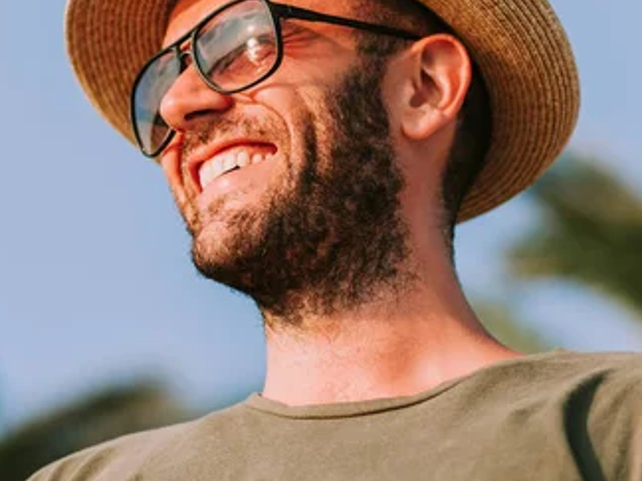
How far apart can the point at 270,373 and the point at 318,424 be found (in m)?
0.43

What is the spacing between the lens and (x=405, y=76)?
3587 millimetres

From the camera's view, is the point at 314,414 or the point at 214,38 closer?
the point at 314,414

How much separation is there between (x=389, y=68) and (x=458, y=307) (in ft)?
1.87

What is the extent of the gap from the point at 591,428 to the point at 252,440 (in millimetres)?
627

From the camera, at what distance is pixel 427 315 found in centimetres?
327

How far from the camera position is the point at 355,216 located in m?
3.34

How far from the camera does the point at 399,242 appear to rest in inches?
133

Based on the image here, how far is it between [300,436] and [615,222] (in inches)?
230

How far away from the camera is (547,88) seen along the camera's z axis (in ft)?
12.4

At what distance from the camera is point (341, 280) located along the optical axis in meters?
3.32

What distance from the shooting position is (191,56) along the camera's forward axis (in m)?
3.57

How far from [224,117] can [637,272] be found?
5457 mm

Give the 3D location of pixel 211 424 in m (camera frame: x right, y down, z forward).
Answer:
(-0.21, 0.35, 3.13)

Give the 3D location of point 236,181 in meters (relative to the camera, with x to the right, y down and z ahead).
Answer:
(-0.17, -0.12, 3.33)

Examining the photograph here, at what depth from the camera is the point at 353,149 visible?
3.39 m

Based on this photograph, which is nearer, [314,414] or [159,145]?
[314,414]

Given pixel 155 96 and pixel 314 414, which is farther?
pixel 155 96

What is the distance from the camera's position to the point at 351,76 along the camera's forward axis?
3.49 metres

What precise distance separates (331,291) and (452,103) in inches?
22.8

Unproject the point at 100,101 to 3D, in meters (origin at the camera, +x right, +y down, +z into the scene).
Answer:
(-0.56, -0.35, 4.18)
